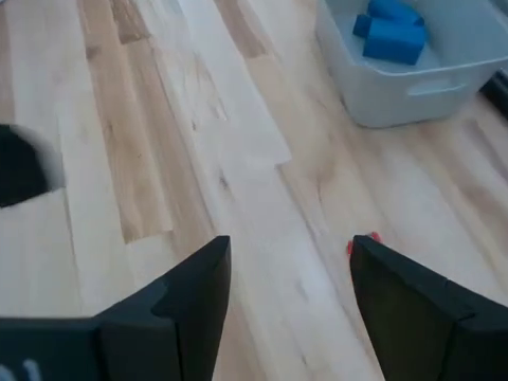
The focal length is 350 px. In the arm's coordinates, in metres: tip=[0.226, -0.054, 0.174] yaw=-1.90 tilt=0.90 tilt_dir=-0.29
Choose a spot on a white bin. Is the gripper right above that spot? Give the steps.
White bin: pixel (395, 94)
Where the gripper would land: (284, 338)
Gap right in the image ≈ 0.104 m
Gap up in the image ≈ 0.192 m
Image right, in the arm's axes = (cos(yaw), sin(yaw)) = (cos(-1.90), sin(-1.90)) = (-0.323, -0.946)
Image up, in the arm's axes = (-sin(yaw), cos(yaw)) = (0.946, -0.323)
Move = gap right × image right + gap up × image up = 0.104 × (-0.323, -0.946) + 0.192 × (0.946, -0.323) = (0.148, -0.160) m
Target = tip + move = (0.226, -0.054) + (0.148, -0.160) = (0.374, -0.214) m
Distance to move = √(0.148² + (-0.160)²) = 0.218 m
Lined up (within 0.02 m)? 0.218 ≥ 0.02, so no
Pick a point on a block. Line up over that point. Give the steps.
Block: pixel (395, 40)
Where the gripper would land: (284, 338)
Gap right in the image ≈ 0.128 m
Gap up in the image ≈ 0.292 m
Image right, in the arm's axes = (cos(yaw), sin(yaw)) = (cos(-1.90), sin(-1.90)) = (-0.323, -0.946)
Image up, in the arm's axes = (-sin(yaw), cos(yaw)) = (0.946, -0.323)
Move = gap right × image right + gap up × image up = 0.128 × (-0.323, -0.946) + 0.292 × (0.946, -0.323) = (0.235, -0.215) m
Target = tip + move = (0.226, -0.054) + (0.235, -0.215) = (0.461, -0.269) m
Distance to move = √(0.235² + (-0.215)²) = 0.319 m
Lined up before moving (within 0.02 m)? 0.319 ≥ 0.02, so no
